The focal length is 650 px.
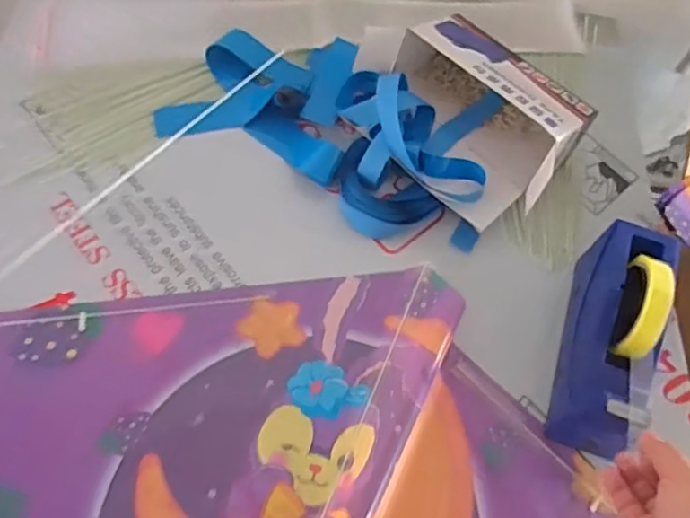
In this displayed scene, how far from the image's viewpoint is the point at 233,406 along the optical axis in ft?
1.954

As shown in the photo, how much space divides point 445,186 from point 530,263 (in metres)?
0.125

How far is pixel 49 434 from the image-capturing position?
57.7 cm

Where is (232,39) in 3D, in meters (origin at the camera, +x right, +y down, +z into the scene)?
(-0.132, -0.259, 0.771)

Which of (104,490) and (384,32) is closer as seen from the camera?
(104,490)

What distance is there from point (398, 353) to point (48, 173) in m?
0.403

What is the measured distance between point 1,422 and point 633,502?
52.0 centimetres

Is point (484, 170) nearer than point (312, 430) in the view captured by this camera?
No

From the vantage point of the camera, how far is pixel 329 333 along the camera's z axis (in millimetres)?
635

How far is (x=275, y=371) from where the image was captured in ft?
2.011

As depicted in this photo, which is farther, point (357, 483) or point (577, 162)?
point (577, 162)

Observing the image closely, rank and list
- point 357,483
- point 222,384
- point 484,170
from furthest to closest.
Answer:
1. point 484,170
2. point 222,384
3. point 357,483

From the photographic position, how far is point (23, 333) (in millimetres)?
611

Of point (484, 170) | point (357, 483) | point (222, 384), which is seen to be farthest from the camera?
point (484, 170)

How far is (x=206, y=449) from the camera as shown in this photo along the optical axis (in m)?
0.577

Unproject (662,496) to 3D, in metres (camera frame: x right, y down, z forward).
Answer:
(0.209, 0.155, 0.426)

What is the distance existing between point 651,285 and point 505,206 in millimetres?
185

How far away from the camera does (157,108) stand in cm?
74.3

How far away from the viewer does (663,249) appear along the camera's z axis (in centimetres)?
60.0

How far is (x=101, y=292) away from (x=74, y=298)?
0.082ft

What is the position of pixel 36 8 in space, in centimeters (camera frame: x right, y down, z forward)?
(-37.0, -30.1, 79.1)

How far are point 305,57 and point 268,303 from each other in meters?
0.330

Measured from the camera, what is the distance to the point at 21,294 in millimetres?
624
